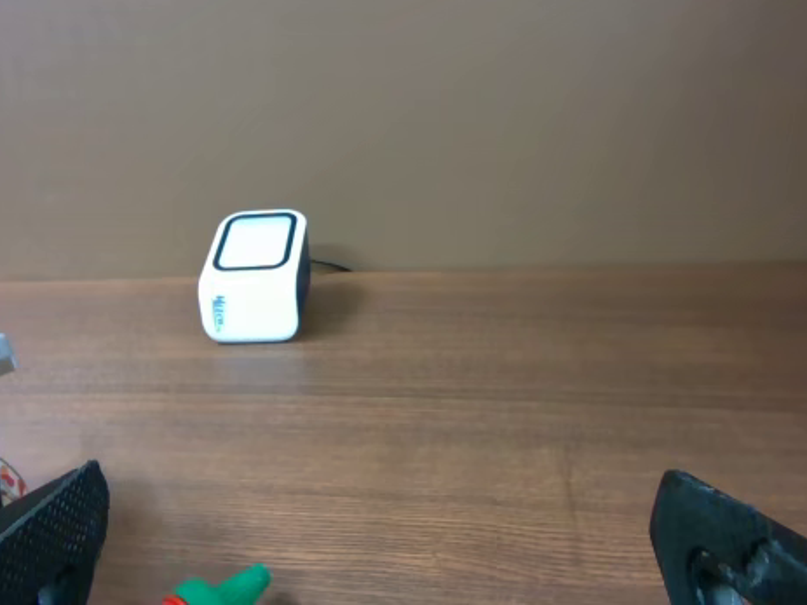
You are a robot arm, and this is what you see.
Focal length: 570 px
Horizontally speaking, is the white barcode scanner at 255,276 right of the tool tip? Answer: No
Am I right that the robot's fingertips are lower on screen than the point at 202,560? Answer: No.
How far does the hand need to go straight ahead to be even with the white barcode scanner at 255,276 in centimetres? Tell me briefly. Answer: The white barcode scanner at 255,276: 38.6 centimeters.
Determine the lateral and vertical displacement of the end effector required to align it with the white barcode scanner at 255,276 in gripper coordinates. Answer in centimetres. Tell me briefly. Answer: Move 11.3 centimeters left and 12.6 centimeters down.
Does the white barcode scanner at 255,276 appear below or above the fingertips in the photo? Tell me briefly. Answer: In the photo, the white barcode scanner at 255,276 is above the fingertips.
